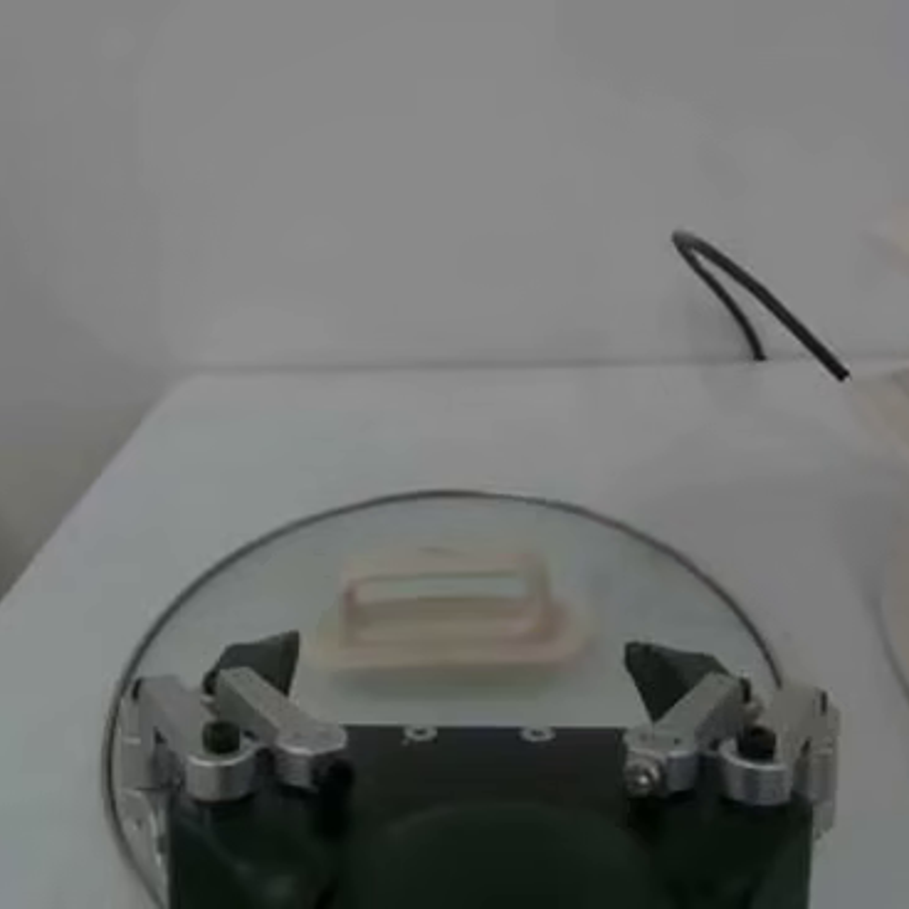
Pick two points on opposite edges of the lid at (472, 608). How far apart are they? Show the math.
Real size ≈ 27.1 cm
Edge pixels: (171, 603), (741, 614)
Size in pixels = √((741 - 171)² + (614 - 603)²) = 570 px
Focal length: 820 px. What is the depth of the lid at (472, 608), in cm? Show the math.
Depth = focal length × real size / size in pixels = 820 × 27.1 / 570 = 39.0 cm
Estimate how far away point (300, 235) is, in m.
0.579
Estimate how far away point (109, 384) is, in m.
0.643
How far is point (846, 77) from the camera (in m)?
0.509
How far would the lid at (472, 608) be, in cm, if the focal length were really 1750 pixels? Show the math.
Depth = focal length × real size / size in pixels = 1750 × 27.1 / 570 = 83.2 cm
